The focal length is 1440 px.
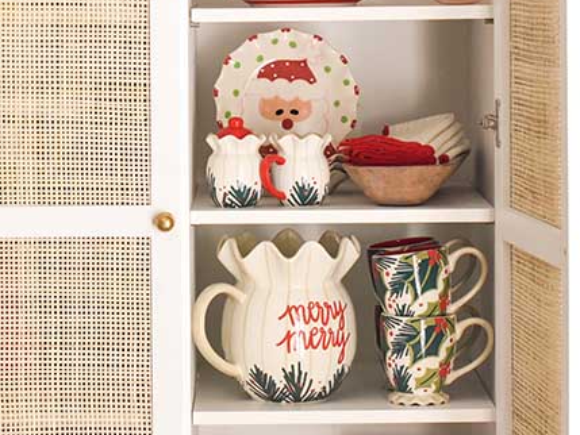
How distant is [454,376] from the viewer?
219cm

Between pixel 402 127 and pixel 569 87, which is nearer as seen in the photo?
pixel 569 87

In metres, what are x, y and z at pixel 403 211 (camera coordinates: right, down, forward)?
(0.17, -0.01, 2.12)

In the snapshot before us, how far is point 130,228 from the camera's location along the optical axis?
2.05 meters

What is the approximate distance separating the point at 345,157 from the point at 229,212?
0.67 feet

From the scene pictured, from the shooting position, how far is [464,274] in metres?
2.33

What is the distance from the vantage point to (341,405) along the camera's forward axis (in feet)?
7.18

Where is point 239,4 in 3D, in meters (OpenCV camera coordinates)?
(-0.08, -0.36, 2.40)

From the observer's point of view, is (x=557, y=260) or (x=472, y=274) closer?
(x=557, y=260)

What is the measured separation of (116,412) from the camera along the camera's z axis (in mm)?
2087

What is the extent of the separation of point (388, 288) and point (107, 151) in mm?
472

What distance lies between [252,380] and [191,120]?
0.40m

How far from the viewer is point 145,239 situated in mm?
2056

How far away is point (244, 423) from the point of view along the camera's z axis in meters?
2.21

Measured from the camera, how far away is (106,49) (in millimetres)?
2026

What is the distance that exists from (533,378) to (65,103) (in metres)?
0.76

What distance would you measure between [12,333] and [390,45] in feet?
2.60

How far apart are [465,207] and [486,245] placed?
0.67 feet

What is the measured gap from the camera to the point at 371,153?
215 centimetres

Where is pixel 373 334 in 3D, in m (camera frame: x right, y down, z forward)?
(0.14, 0.20, 2.47)
